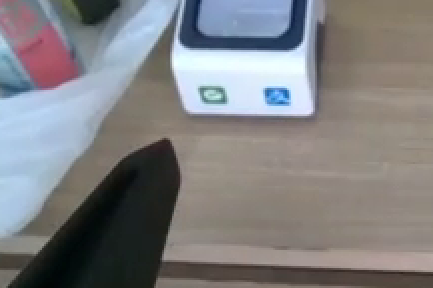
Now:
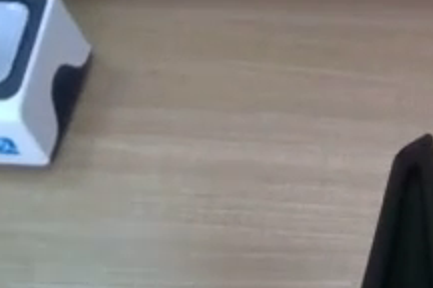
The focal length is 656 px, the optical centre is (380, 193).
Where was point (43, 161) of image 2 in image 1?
[308, 111]
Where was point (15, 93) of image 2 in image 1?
[298, 43]
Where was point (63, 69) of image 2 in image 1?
[317, 25]
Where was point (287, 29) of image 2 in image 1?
out of view
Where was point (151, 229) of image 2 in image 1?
[422, 171]
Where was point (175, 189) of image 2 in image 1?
out of view
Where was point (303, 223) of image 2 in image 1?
out of view
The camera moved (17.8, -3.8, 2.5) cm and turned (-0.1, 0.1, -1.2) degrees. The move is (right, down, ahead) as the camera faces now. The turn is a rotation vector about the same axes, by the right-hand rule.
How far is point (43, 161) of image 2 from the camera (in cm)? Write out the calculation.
Match in image 1: (308, 111)
Lens distortion: small
With the camera's turn undone = (308, 111) rotated by (0.1, -0.1, 1.2) degrees = (309, 108)
Disparity in x = 309 − 43 = 266 px
Pixels from centre = 309 − 380 = -71 px
Depth = (focal length × move right − pixels from centre × move ahead) ÷ disparity = (656 × 17.8 − (-71) × 2.5) ÷ 266 = (11676.8 − (-177.5)) ÷ 266 = 11854.3 ÷ 266 = 44.6 cm
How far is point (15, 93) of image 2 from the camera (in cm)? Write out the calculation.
Match in image 1: (298, 43)
Lens distortion: small
With the camera's turn undone = (298, 43) rotated by (0.1, -0.1, 1.2) degrees = (300, 40)
Disparity in x = 300 − 15 = 285 px
Pixels from centre = 300 − 380 = -80 px
Depth = (focal length × move right − pixels from centre × move ahead) ÷ disparity = (656 × 17.8 − (-80) × 2.5) ÷ 285 = (11676.8 − (-200)) ÷ 285 = 11876.8 ÷ 285 = 41.7 cm
